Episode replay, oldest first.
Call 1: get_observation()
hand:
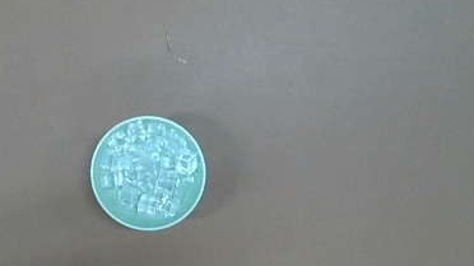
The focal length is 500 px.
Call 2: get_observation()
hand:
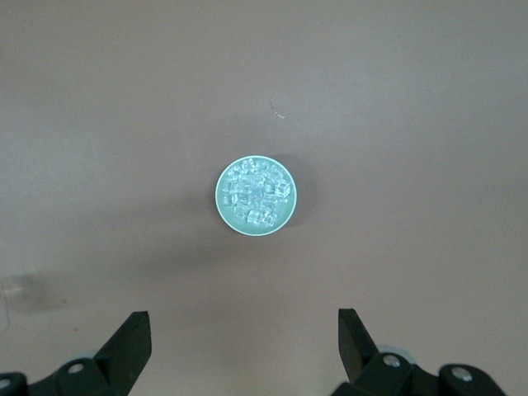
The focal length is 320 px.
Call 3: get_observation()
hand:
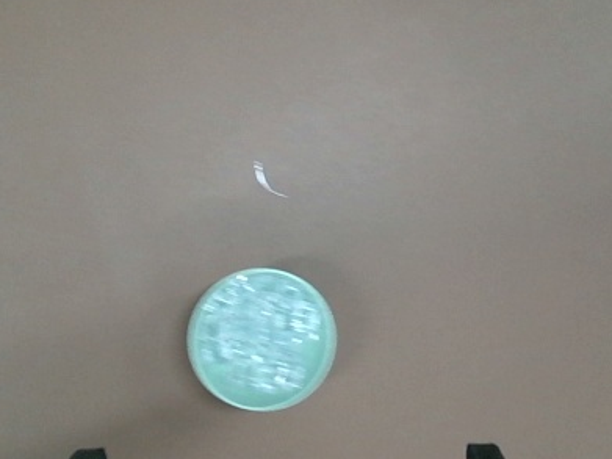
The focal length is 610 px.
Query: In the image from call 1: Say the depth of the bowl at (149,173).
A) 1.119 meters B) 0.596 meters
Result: B) 0.596 meters
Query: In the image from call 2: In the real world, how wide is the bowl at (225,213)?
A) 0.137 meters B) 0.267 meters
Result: A) 0.137 meters
